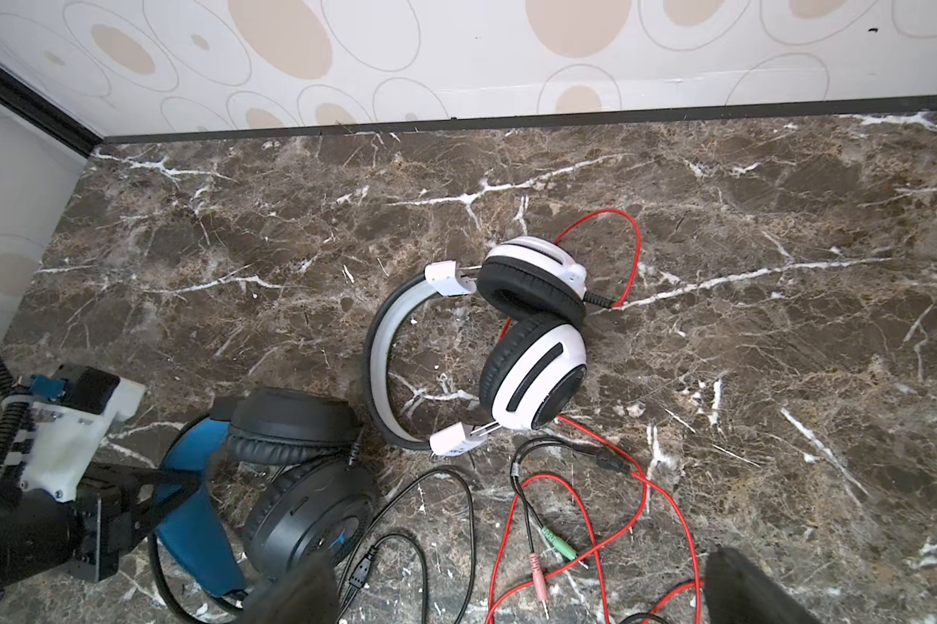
The left/right displacement of the black headphones at <291, 430> relative to the tool tip is 17.9 centimeters to the left.
The approach-axis offset between the TCP and the black headphones at <291, 430> is 19.0 centimeters.
Measured sideways from the fingers, the position of the white headphones at <529, 281> is 0.9 centimeters to the right.
